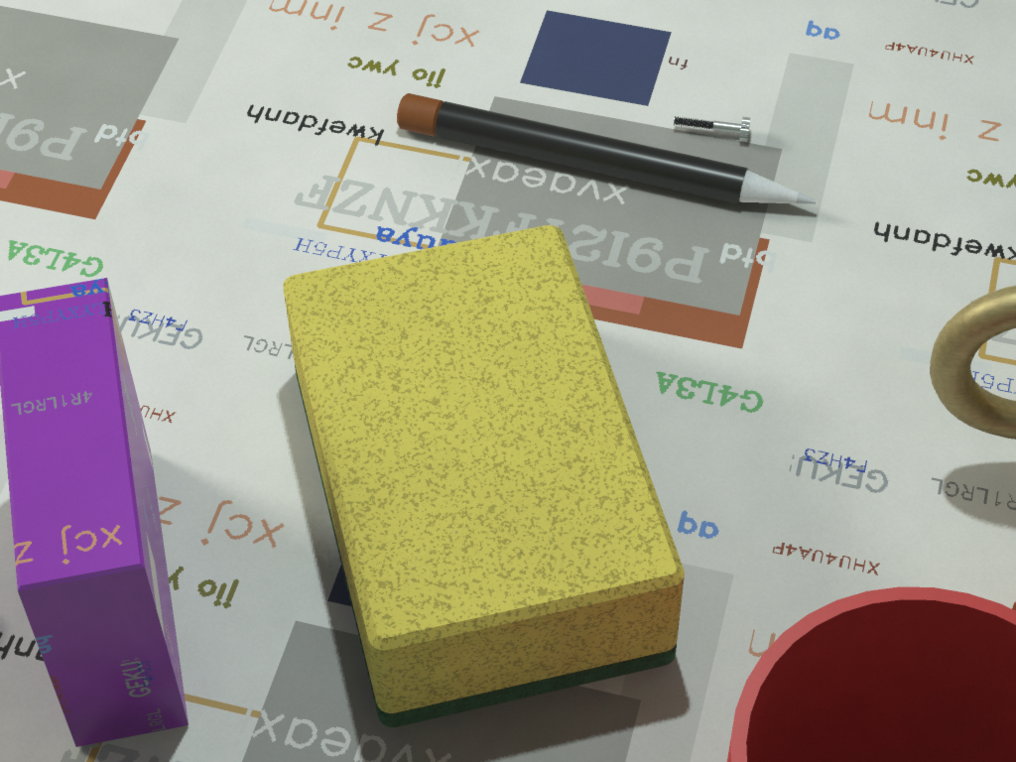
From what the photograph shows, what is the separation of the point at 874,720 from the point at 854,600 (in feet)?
0.17

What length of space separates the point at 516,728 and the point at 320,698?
48 millimetres

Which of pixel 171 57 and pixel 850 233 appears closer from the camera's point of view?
pixel 850 233

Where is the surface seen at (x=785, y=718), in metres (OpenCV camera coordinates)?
(0.058, 0.071, 0.436)

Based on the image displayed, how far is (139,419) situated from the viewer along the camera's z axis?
51.8 cm

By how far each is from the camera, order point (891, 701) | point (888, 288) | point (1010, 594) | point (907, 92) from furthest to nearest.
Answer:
point (907, 92) → point (888, 288) → point (1010, 594) → point (891, 701)

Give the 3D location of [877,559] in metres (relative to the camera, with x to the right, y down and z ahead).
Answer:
(0.093, 0.045, 0.524)

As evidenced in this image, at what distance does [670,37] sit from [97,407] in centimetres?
25.2

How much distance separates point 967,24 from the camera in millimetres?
642

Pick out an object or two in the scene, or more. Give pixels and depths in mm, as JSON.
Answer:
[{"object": "sponge", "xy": [481, 475], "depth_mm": 492}, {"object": "bolt", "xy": [717, 126], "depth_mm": 610}]

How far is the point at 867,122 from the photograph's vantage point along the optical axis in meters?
0.62

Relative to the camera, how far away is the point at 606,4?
0.65m

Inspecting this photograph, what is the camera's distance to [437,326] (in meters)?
0.52

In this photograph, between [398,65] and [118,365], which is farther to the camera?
[398,65]

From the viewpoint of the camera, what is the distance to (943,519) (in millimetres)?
531

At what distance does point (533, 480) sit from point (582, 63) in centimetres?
18.7

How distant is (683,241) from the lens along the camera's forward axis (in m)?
0.59

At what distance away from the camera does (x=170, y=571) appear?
1.717 feet
